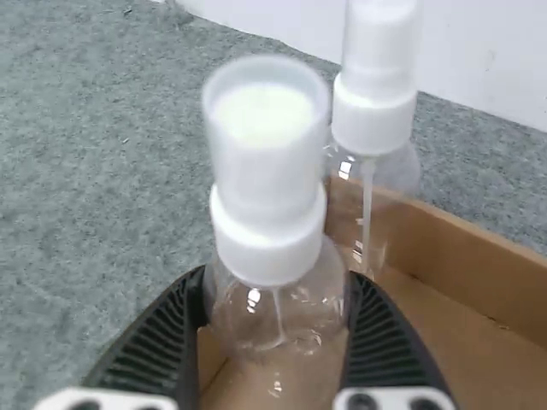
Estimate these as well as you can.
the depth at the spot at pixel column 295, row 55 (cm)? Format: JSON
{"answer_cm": 33.7}
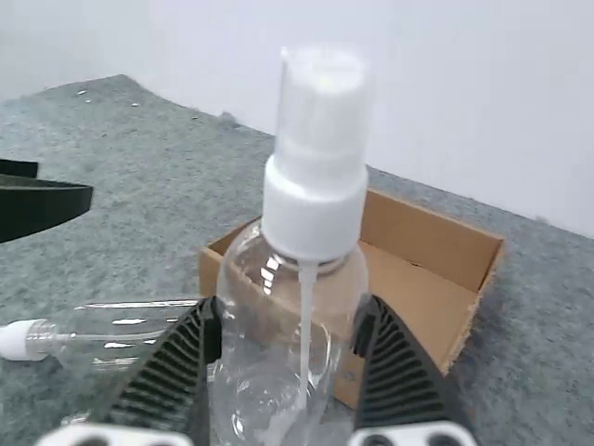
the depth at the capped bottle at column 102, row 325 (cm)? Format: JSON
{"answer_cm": 27.9}
